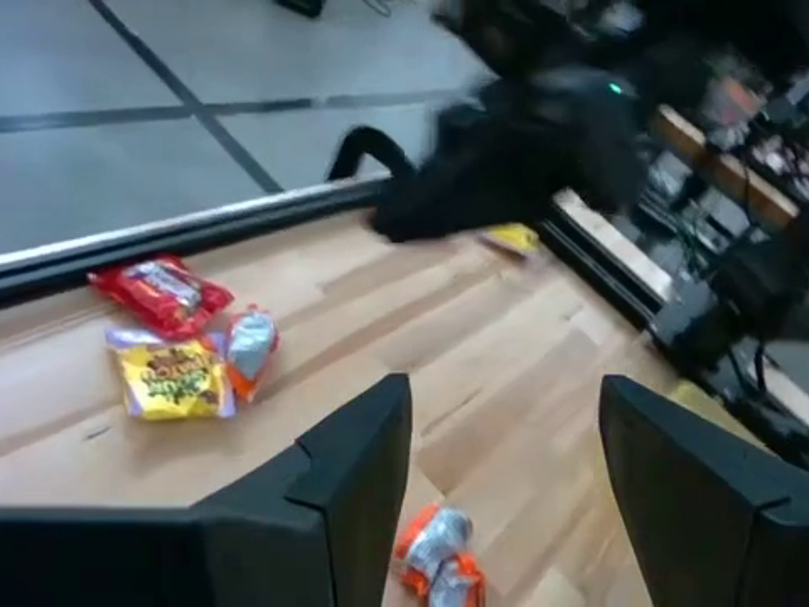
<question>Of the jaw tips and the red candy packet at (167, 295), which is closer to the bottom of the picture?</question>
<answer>The jaw tips are closer to the bottom edge than the red candy packet at (167, 295).</answer>
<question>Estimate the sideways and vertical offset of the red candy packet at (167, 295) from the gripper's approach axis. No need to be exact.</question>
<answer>You'd move 22 cm to the left and 7 cm down.</answer>
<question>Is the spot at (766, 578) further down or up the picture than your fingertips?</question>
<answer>The spot at (766, 578) is further down in the picture.</answer>
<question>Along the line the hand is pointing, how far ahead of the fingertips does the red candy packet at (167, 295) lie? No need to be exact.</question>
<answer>Approximately 26 cm.</answer>
